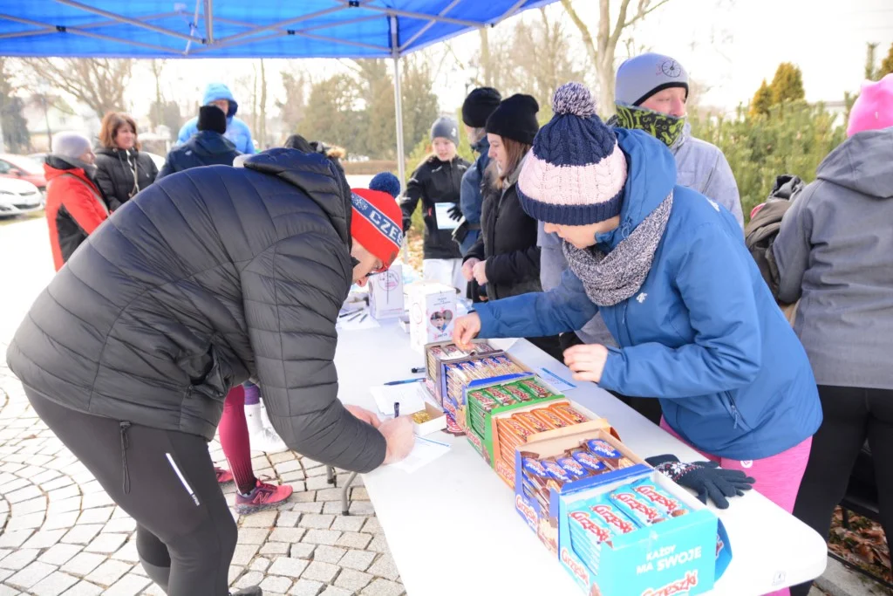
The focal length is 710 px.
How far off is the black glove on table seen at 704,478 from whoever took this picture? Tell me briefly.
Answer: Around 1.55 m.
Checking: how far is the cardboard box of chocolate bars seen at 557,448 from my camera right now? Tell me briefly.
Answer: I'd say 1.54 m.
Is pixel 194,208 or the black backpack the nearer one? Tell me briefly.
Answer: Pixel 194,208, I think.
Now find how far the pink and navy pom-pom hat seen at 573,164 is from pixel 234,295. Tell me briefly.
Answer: That's roughly 0.76 m.
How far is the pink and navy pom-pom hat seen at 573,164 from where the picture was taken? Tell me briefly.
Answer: I'd estimate 1.49 m.
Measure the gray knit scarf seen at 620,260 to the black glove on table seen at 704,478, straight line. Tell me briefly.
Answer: Straight line: 0.51 m.
